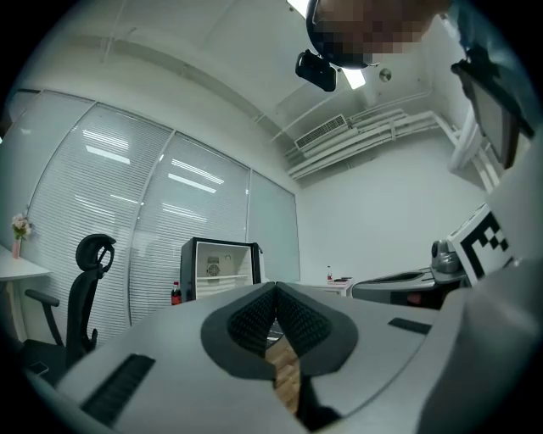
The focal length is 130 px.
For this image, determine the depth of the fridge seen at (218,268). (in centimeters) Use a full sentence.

The fridge seen at (218,268) appears at a camera distance of 86 cm.

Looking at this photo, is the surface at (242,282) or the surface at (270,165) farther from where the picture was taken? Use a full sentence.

Of the surface at (242,282) and the surface at (270,165), the more distant from the viewpoint is the surface at (270,165).

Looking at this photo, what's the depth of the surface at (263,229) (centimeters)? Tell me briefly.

The scene depth at the surface at (263,229) is 167 cm.

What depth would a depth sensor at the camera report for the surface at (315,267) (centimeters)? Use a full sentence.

Relative to the camera, the surface at (315,267) sits at a depth of 195 cm.

